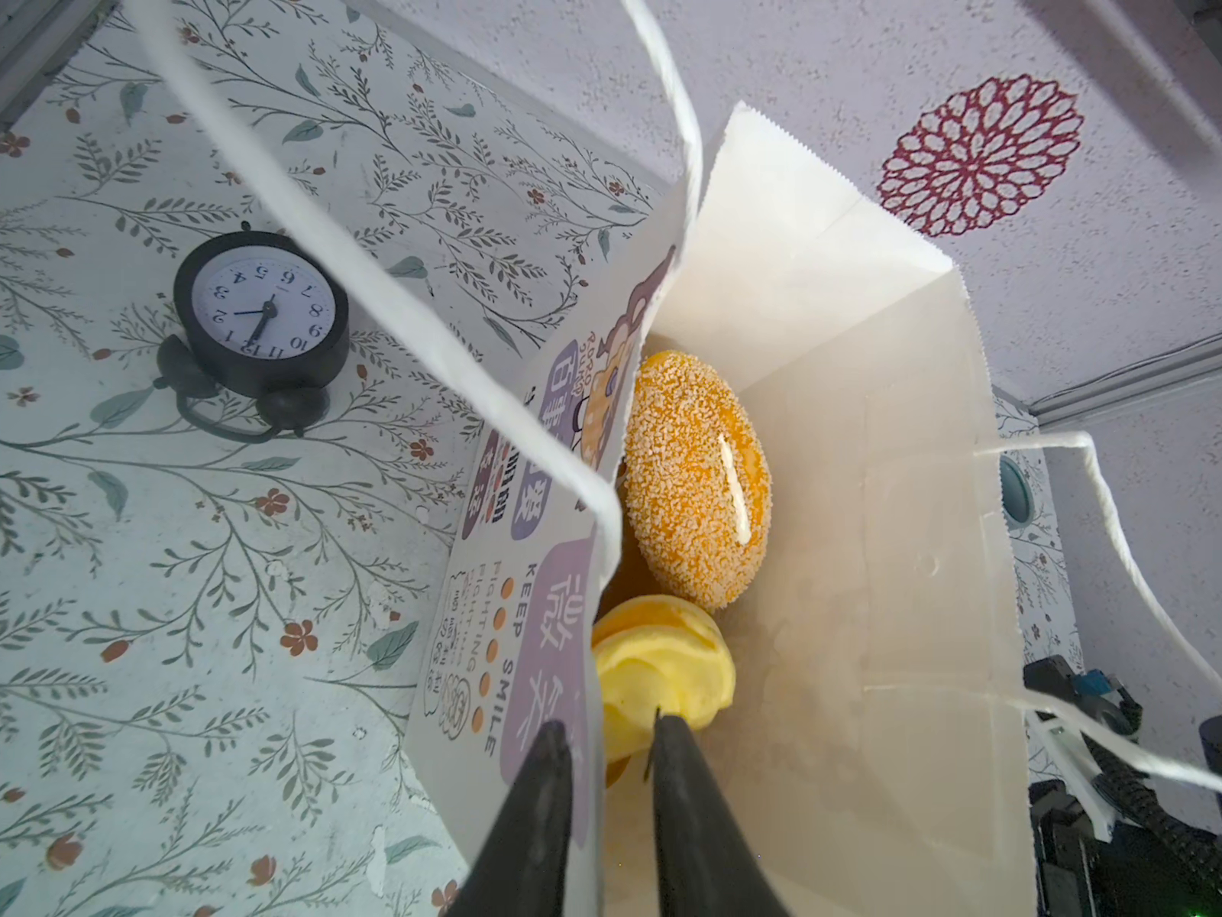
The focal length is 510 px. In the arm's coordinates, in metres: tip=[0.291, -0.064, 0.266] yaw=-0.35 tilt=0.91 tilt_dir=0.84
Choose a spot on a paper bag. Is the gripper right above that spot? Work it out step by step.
Paper bag: at (863, 756)
Where the gripper would land: (486, 706)
Error right in the picture ≈ 0.116 m
Error up in the picture ≈ -0.015 m
Picture right, in the arm's axes = (cos(yaw), sin(yaw)) = (cos(-0.35), sin(-0.35)) = (0.939, -0.343)
Picture up, in the arm's axes = (-sin(yaw), cos(yaw)) = (0.343, 0.939)
Move = error right · picture right + error up · picture up = 0.116 · (0.939, -0.343) + (-0.015) · (0.343, 0.939) = (0.104, -0.054) m
Goal = tip + move = (0.291, -0.064) + (0.104, -0.054) = (0.395, -0.118) m
Distance to move = √(0.104² + (-0.054)²) = 0.117 m
Lined up (within 0.02 m)? 0.117 ≥ 0.02, so no
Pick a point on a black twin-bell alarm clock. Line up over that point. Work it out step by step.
Black twin-bell alarm clock: at (257, 300)
Where the gripper would land: (486, 706)
Error right in the picture ≈ -0.125 m
Error up in the picture ≈ 0.202 m
Picture right, in the arm's axes = (cos(yaw), sin(yaw)) = (cos(-0.35), sin(-0.35)) = (0.939, -0.343)
Picture up, in the arm's axes = (-sin(yaw), cos(yaw)) = (0.343, 0.939)
Move = error right · picture right + error up · picture up = -0.125 · (0.939, -0.343) + 0.202 · (0.343, 0.939) = (-0.048, 0.233) m
Goal = tip + move = (0.291, -0.064) + (-0.048, 0.233) = (0.243, 0.169) m
Distance to move = √((-0.048)² + 0.233²) = 0.238 m
Lined up already (within 0.02 m)? 0.238 ≥ 0.02, so no
